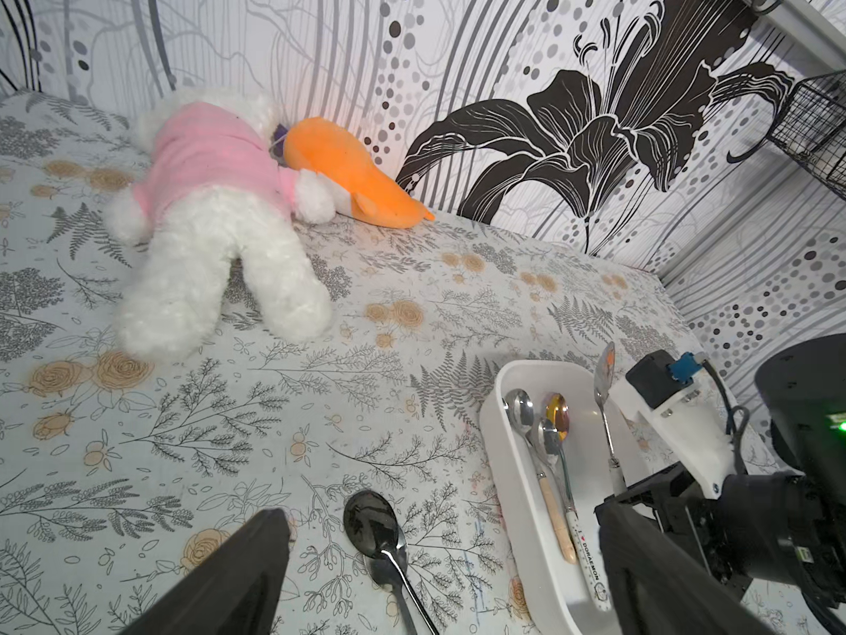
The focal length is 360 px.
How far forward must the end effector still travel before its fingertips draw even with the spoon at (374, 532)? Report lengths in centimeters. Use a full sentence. Looking down the gripper's axis, the fingertips are behind the spoon at (374, 532) by 12.5 centimeters.
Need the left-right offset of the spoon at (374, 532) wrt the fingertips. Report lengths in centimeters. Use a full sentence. Compared with the fingertips, the spoon at (374, 532) sits off to the side by 5.3 centimeters left.
